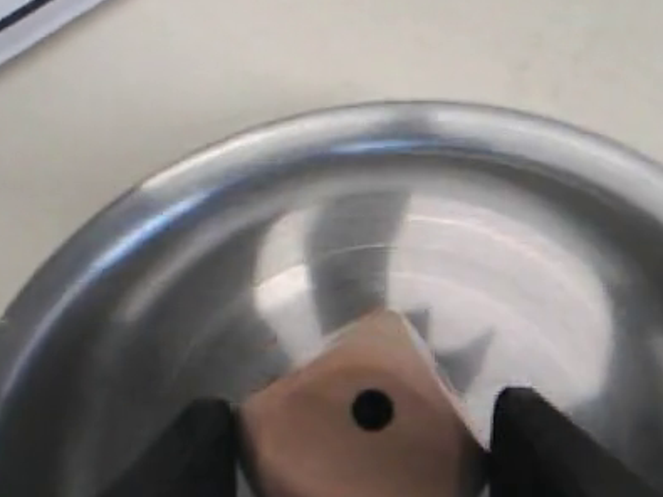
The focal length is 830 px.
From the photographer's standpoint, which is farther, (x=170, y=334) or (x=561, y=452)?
(x=170, y=334)

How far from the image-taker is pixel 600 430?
0.629ft

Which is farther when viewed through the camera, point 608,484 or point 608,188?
point 608,188

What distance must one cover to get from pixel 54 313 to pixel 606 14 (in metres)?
0.13

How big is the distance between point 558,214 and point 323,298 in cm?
5.6

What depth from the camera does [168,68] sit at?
7.31 inches

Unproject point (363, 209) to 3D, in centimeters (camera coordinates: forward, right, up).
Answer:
(18.5, 0.7, 0.9)

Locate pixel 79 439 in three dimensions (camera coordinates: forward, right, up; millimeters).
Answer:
(178, -54, -41)

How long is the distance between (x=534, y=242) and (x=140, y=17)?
0.10 m

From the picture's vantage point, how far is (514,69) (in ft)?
0.61

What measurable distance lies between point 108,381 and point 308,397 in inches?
3.30

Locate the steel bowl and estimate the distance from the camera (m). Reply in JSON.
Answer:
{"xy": [47, 314], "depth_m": 0.152}

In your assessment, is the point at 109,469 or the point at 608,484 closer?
the point at 608,484

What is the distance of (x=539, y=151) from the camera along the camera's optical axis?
5.94 inches

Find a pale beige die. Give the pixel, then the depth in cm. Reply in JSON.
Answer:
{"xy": [360, 462], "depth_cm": 11.1}

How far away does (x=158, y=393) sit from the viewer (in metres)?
0.19

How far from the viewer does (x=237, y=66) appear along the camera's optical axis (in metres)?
0.18

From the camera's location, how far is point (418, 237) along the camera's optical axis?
18.8 cm

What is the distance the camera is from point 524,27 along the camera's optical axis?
0.604 feet
